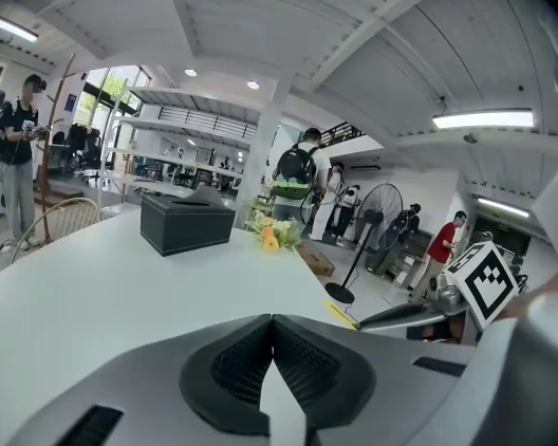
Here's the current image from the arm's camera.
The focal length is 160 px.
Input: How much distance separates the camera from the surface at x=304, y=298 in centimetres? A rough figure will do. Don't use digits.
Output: thirty centimetres
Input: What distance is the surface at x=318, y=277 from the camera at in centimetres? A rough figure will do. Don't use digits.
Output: two hundred fifteen centimetres
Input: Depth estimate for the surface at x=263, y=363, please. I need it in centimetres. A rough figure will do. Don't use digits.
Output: eight centimetres
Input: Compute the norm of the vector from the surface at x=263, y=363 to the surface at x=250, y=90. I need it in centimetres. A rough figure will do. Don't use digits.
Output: four hundred seventy centimetres
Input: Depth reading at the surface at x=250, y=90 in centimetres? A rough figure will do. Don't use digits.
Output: three hundred thirty-one centimetres
